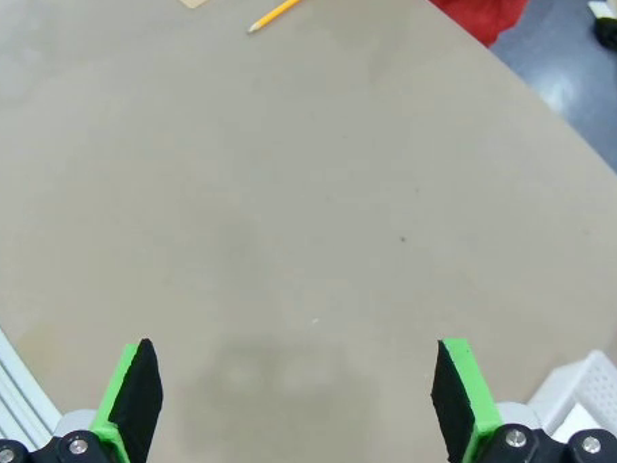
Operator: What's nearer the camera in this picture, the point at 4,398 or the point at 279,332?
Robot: point at 279,332
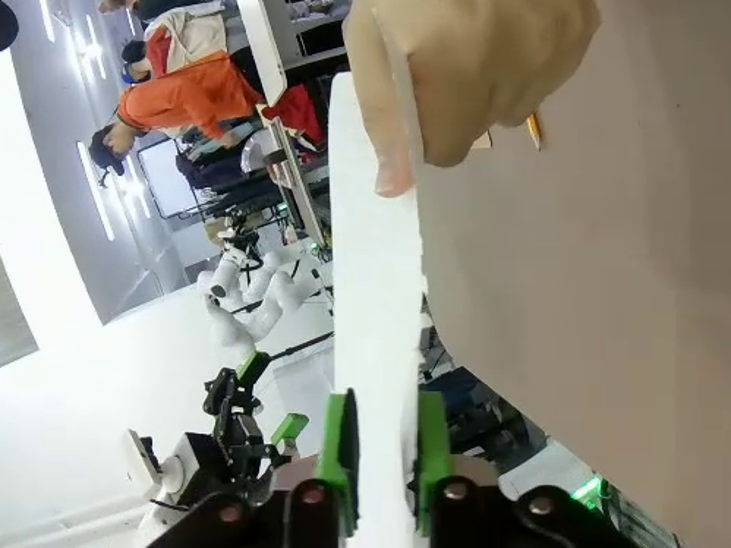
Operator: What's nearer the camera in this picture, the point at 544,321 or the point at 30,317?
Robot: point at 544,321
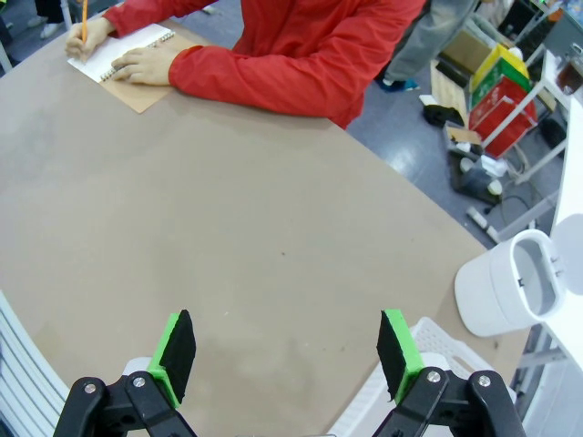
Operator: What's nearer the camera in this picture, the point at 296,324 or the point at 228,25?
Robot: point at 296,324
